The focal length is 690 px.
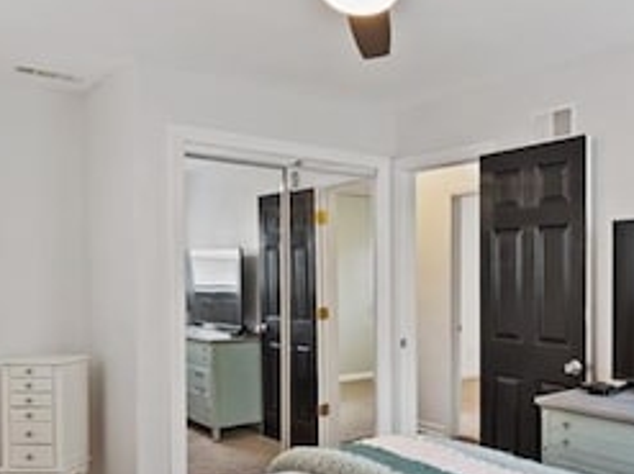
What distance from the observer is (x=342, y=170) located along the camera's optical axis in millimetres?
4566

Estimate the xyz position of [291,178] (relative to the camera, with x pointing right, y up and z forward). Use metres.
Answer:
(-0.13, 0.40, 5.06)

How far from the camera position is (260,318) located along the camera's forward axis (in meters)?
5.79

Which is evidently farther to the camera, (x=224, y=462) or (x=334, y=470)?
(x=224, y=462)

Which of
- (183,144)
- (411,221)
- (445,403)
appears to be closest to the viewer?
(183,144)

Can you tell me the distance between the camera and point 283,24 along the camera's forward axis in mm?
3170

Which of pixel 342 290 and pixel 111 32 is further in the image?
pixel 342 290

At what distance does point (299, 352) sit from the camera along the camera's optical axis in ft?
16.6

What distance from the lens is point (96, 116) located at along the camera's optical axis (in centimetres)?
431

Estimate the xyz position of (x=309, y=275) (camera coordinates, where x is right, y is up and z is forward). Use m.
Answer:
(-0.01, -0.28, 4.96)

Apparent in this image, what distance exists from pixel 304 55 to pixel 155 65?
0.78m

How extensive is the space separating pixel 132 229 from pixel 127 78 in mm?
778

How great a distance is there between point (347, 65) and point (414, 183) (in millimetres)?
1216

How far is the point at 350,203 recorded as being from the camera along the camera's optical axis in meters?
4.94

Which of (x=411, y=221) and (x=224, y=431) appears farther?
(x=224, y=431)

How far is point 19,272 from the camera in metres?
4.26

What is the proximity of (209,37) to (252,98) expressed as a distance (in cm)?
74

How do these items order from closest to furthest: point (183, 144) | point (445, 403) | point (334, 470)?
point (334, 470)
point (183, 144)
point (445, 403)

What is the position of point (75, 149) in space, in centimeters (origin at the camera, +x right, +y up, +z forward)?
(-134, 49, 446)

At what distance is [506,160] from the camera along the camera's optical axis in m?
3.69

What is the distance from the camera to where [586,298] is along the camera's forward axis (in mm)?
3229

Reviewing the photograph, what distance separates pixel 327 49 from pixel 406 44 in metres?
0.40

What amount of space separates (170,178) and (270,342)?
81.5 inches
